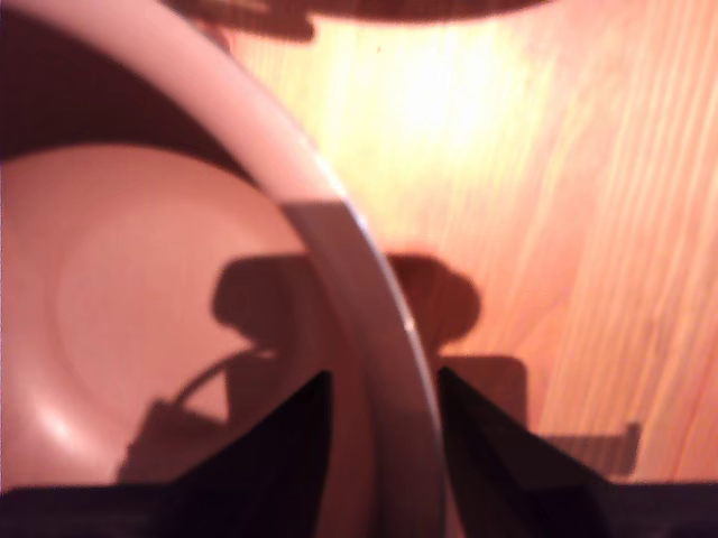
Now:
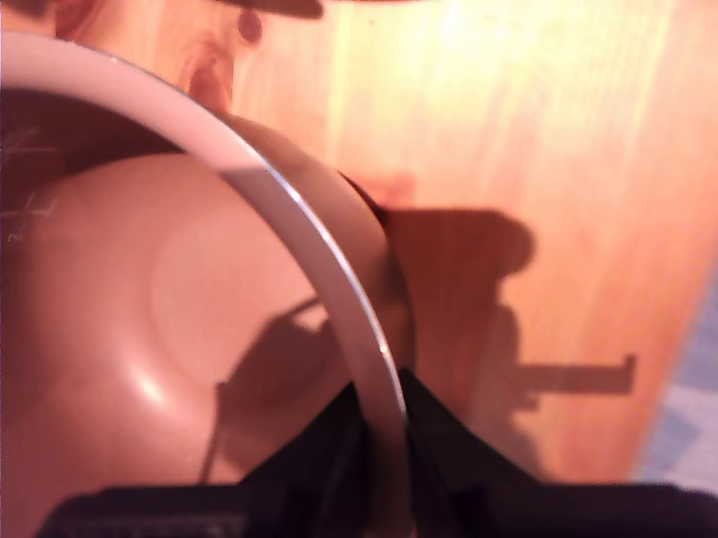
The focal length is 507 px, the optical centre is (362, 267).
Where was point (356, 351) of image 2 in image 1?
moved
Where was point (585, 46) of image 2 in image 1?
[650, 89]
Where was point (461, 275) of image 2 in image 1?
[493, 376]
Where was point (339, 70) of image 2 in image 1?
[334, 108]
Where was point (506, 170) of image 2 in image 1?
[552, 241]
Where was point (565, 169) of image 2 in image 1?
[628, 241]
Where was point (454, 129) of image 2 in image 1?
[486, 188]
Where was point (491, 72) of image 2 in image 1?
[534, 117]
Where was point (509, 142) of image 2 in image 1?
[557, 206]
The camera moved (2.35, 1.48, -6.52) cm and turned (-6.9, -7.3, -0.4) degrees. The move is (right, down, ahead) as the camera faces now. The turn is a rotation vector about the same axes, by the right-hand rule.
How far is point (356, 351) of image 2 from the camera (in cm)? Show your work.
In image 1: it moved, so can't triangulate
Depth ≈ 10.1 cm
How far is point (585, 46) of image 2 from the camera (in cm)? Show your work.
In image 1: (650, 89)
Lens distortion: small
With the camera's turn undone = (650, 89) rotated by (6.9, 7.3, 0.4) degrees = (764, -1)
Parallax in x = 764 − 585 = 179 px
Pixels from centre = 764 − 362 = 402 px
Depth = (focal length × move right − pixels from centre × move ahead) / parallax = (507 × 2.35 − 402 × (-6.52)) / 179 = (1191.45 − (-2621.04)) / 179 = 3812.49 / 179 = 21.3 cm
